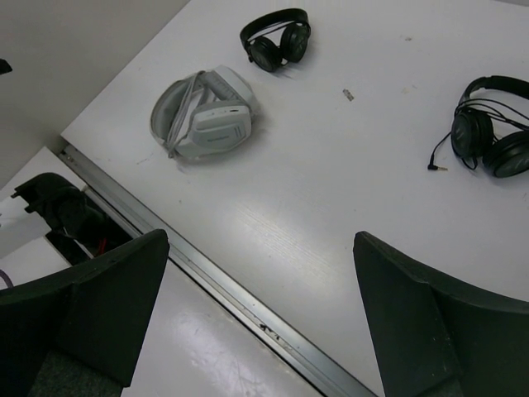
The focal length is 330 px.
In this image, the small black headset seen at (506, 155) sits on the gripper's right.
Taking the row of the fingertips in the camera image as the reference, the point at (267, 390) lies below it.
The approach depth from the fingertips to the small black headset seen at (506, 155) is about 9.3 inches.
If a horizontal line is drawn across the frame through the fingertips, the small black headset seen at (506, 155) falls above it.
